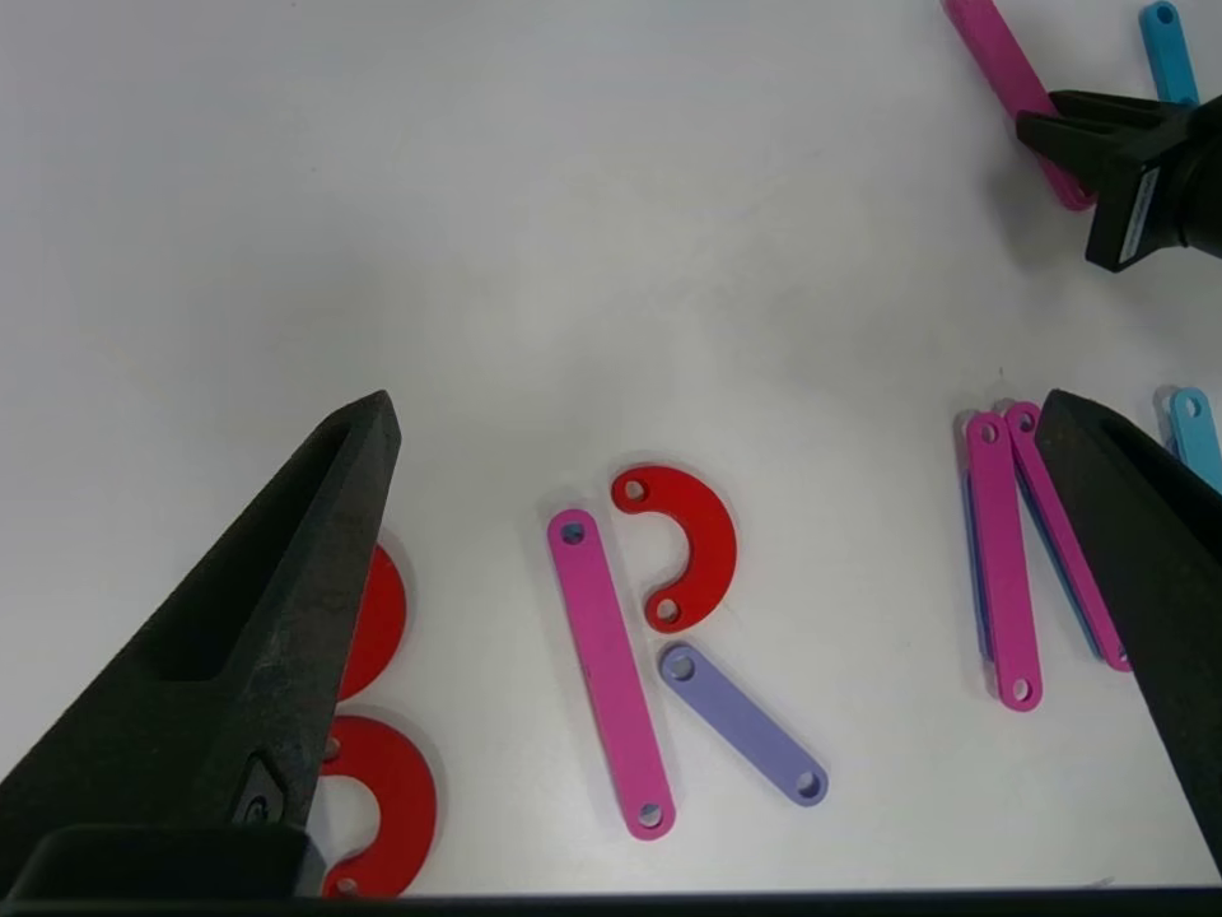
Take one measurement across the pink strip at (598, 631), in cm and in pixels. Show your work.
Actual size ~ 13.1 cm
Edge pixels: (565, 510), (655, 837)
Size in pixels = sqrt((655 - 565)**2 + (837 - 510)**2) = 339 px
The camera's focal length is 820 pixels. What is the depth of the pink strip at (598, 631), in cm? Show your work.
Depth = focal length * actual size / size in pixels = 820 * 13.1 / 339 = 31.7 cm
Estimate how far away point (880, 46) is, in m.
0.40
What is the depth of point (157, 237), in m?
0.32
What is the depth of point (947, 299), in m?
0.38
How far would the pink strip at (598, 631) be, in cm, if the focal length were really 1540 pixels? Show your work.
Depth = focal length * actual size / size in pixels = 1540 * 13.1 / 339 = 59.5 cm
